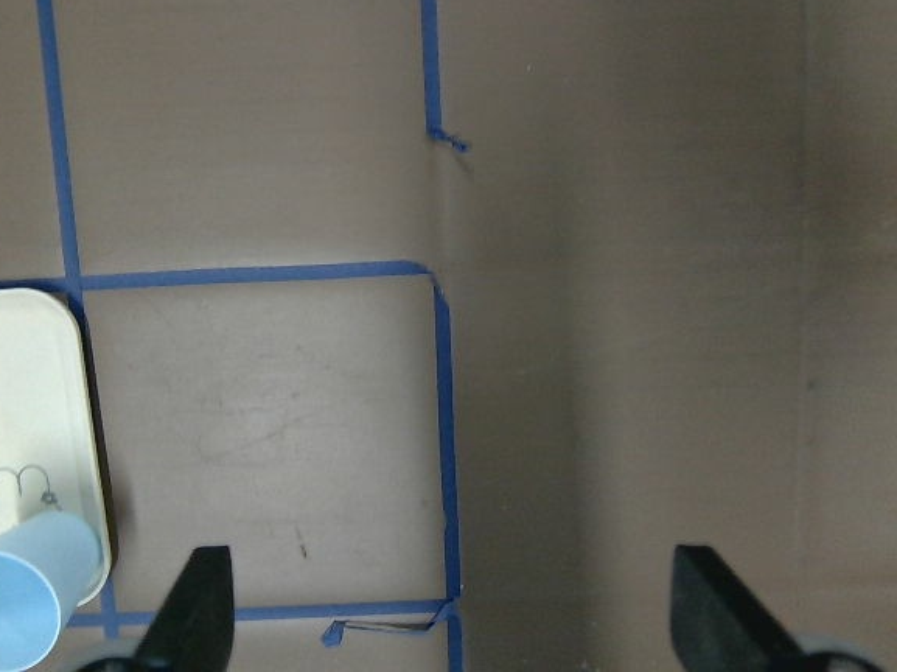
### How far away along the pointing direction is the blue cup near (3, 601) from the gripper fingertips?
10.8 in.

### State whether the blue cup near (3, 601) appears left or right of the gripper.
Left.

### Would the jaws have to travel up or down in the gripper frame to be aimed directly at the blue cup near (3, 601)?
Down.

